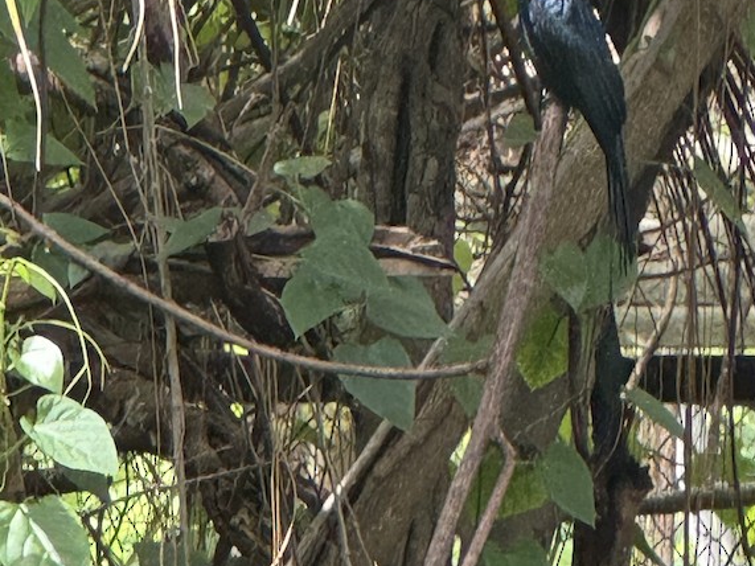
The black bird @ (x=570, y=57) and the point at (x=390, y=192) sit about 0.4 metres from each other.
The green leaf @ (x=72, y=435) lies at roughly 2.0 metres from the camera.
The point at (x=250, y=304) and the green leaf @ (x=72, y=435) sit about 0.4 metres from each other.
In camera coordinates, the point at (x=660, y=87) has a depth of 2.4 metres.
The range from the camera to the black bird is 2.3 metres.
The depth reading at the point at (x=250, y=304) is 2.4 metres.
